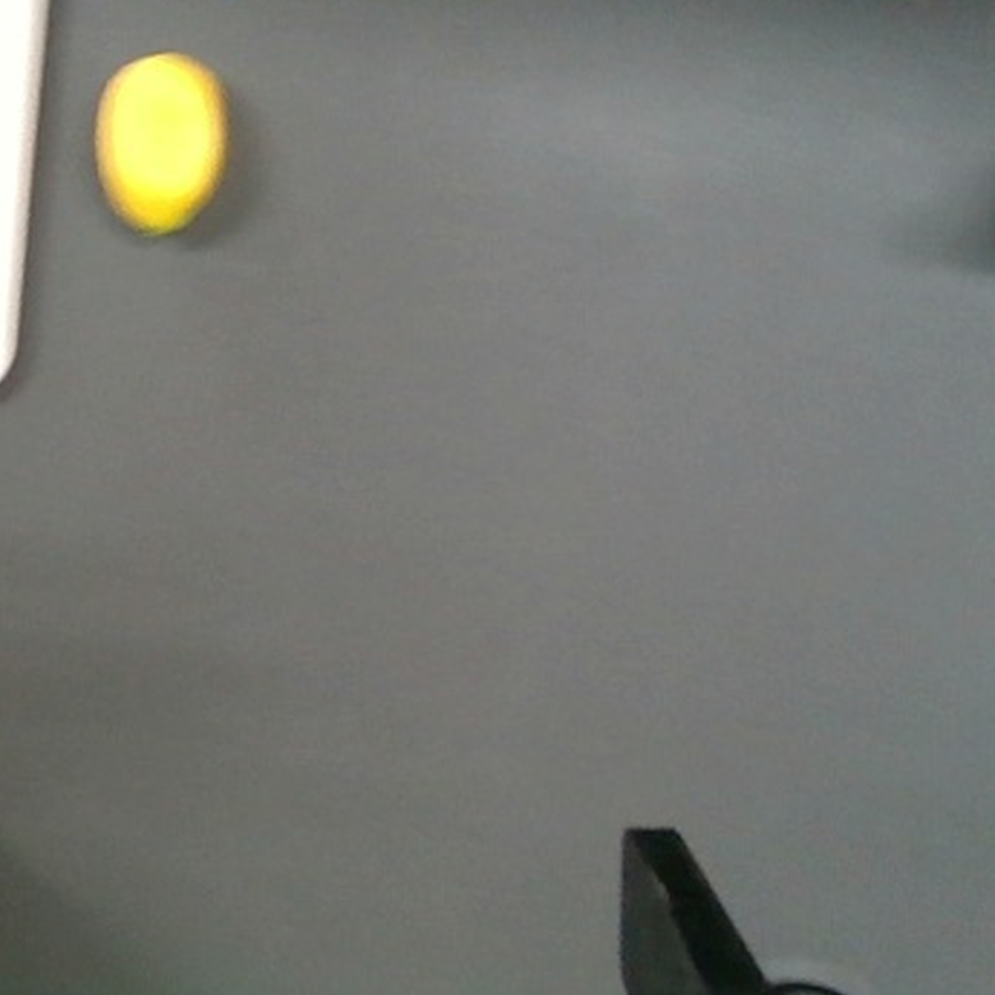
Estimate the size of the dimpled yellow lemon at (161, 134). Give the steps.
Actual size ≈ 8.5 cm
Edges: (161, 56), (161, 235)
Apparent size = 235 - 56 = 179 px
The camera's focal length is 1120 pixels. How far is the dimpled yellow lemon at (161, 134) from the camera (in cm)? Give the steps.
Depth = focal length · actual size / apparent size = 1120 · 8.5 / 179 = 53.2 cm
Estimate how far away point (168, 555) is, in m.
0.613
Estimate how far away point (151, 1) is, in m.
0.560
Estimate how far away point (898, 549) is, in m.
0.615
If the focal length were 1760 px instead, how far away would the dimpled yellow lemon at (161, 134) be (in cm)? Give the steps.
Depth = focal length · actual size / apparent size = 1760 · 8.5 / 179 = 83.6 cm
